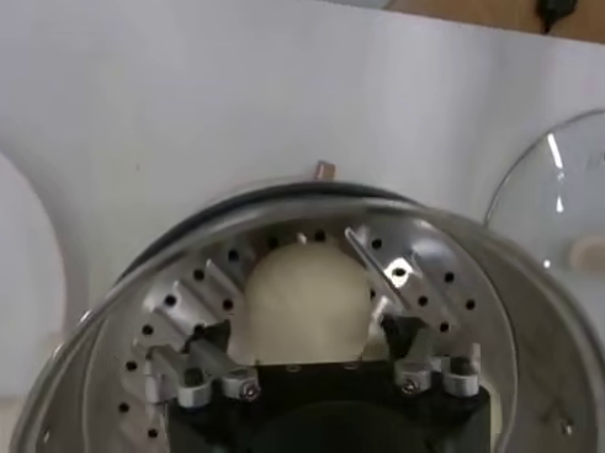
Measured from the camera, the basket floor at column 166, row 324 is 243 mm away.
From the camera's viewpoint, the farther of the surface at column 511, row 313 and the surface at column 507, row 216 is the surface at column 507, row 216.
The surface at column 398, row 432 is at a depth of 124 mm.
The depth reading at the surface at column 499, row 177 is 420 mm.
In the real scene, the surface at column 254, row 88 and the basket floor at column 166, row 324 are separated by 222 mm, point to point.
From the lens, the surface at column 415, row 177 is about 404 mm away.
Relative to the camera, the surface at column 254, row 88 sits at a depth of 364 mm.
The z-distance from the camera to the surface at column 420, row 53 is 388 mm.
